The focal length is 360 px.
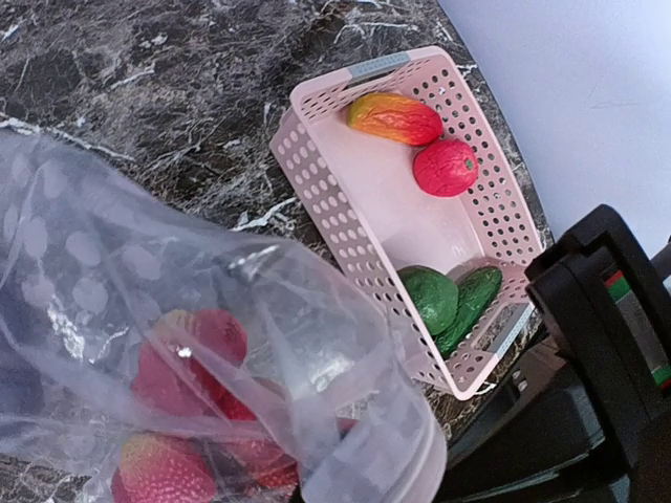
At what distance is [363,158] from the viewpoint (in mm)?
357

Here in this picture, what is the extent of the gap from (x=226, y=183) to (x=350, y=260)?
0.407 feet

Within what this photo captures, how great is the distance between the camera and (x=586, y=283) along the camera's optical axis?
0.062 meters

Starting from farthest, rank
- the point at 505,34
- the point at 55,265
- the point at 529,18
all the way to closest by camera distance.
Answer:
the point at 505,34, the point at 529,18, the point at 55,265

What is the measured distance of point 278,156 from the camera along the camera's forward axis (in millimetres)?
306

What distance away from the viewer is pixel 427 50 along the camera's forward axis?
31.4 cm

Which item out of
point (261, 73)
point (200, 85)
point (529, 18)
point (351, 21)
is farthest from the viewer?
point (529, 18)

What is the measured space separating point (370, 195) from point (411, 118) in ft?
0.293

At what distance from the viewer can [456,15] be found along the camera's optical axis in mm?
518

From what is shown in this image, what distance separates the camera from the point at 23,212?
0.211m

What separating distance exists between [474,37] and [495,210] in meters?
0.362

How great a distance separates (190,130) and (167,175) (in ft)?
0.149

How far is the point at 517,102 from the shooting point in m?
0.532

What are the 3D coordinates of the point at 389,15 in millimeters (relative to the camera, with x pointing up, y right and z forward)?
(326, 86, 415)

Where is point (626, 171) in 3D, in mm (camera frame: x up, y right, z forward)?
(133, 486, 431)

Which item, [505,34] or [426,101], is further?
[505,34]

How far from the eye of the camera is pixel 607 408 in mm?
53

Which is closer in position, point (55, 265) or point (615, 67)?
point (55, 265)

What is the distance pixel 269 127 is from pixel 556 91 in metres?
0.477

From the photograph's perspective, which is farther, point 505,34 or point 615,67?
point 505,34

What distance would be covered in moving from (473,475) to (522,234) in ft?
1.201

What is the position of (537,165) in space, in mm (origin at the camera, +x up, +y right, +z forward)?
(159, 381, 561)

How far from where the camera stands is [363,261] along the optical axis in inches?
11.38
